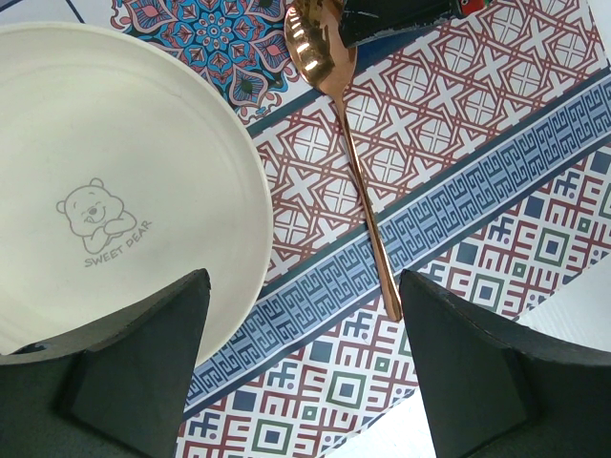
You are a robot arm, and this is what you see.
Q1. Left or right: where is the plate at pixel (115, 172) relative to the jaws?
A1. Left

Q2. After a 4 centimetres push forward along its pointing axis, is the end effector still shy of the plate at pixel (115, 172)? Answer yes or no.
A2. Yes

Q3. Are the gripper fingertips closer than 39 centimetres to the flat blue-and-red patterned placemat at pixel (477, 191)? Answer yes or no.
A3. Yes

